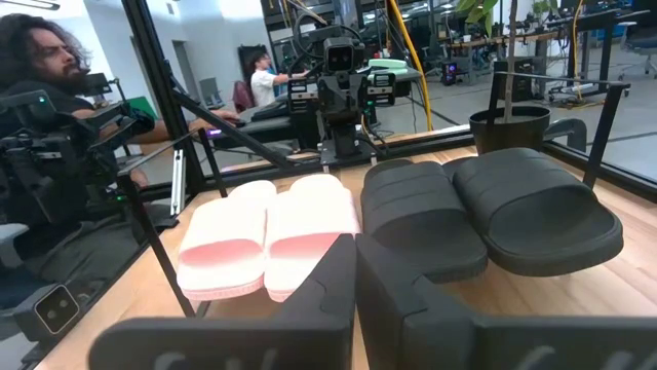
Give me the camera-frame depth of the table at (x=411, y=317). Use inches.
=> 2.3
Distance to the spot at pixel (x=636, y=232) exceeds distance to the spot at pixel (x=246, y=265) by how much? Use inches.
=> 2.1
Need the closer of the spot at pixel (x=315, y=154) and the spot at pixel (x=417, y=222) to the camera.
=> spot at pixel (x=417, y=222)
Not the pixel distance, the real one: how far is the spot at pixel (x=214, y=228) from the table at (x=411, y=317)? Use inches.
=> 12.3
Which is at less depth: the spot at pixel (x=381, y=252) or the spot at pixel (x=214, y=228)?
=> spot at pixel (x=381, y=252)
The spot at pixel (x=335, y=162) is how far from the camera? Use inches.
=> 28.8
